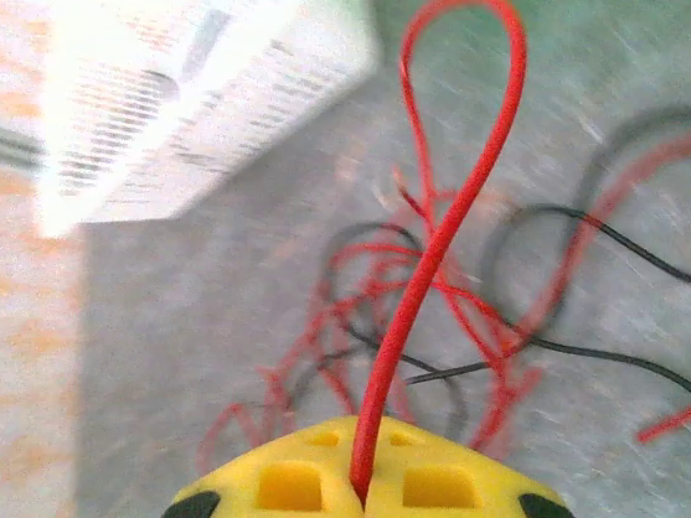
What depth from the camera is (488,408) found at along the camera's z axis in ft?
0.776

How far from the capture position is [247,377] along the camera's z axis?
14.52 inches

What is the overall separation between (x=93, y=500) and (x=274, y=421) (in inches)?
11.82

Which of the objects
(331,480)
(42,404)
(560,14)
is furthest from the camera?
(42,404)

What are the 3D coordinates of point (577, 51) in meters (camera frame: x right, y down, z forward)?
(0.116, -0.104, 0.235)

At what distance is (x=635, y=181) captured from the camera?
207 mm

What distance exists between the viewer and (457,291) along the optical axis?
0.257m

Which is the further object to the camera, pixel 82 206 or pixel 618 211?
pixel 82 206

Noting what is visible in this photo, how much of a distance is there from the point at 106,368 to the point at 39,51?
0.363 m

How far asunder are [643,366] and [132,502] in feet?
1.478

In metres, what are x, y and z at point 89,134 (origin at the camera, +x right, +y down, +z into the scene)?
(-0.246, -0.120, 0.476)

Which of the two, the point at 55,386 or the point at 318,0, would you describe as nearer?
the point at 318,0

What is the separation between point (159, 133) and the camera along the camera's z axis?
0.298 meters

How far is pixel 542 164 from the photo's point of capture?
0.238 meters

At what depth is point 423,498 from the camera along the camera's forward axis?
0.236 feet

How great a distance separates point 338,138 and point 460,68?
10.0cm

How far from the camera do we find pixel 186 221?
0.471 meters
